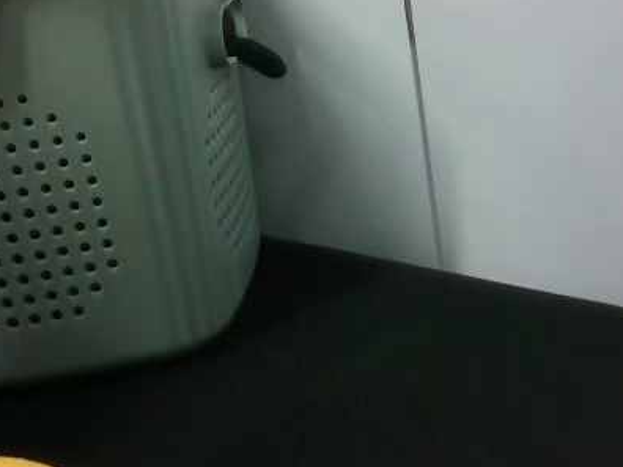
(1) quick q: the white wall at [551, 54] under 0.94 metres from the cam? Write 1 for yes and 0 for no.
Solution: 1
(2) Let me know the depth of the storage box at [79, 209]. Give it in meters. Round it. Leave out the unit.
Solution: 0.42
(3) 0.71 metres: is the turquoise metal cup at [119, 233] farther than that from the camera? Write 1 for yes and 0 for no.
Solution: not in this picture
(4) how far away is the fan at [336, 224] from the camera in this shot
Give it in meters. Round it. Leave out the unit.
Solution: not in frame
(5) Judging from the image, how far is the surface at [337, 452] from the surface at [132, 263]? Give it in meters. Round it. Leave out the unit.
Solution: 0.13
